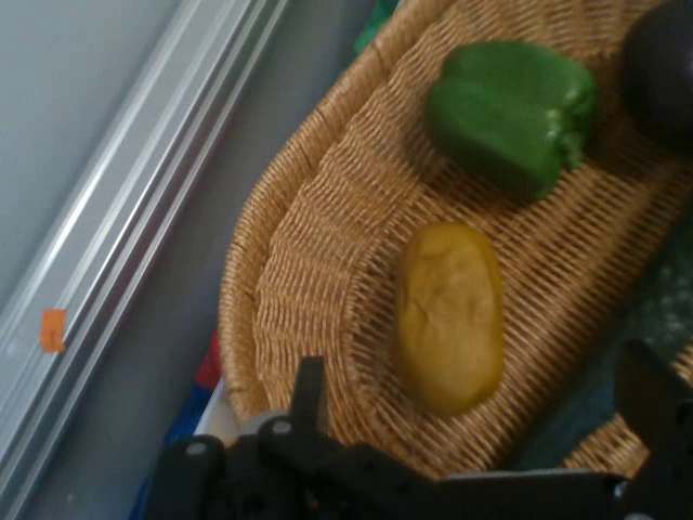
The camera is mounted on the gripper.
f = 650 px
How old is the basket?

The photo doesn't show how old the basket is.

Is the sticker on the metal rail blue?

No, it's orange.

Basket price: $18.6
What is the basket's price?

The basket's price is $18.6.

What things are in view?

A wicker basket, a green pepper, a yellow potato-like item, a dark round object, a metal rail, an orange sticker and a black gripper.

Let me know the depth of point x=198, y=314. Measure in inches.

19.2

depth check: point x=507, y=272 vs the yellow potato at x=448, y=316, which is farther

point x=507, y=272

